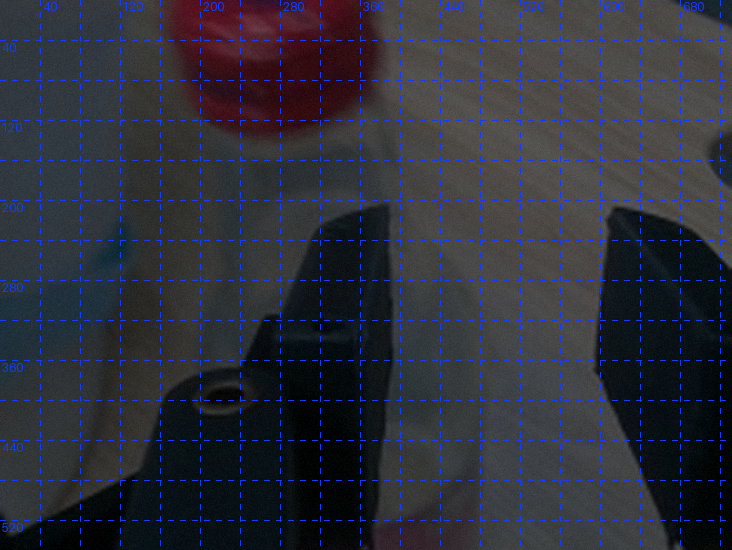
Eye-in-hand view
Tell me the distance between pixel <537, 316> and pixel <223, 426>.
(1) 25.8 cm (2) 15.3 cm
1

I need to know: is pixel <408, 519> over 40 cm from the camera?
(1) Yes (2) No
2

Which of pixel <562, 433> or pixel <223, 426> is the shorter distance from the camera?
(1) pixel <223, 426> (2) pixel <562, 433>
1

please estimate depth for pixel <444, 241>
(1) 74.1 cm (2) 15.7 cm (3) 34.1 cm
3

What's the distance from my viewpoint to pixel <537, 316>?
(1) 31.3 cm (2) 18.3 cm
1

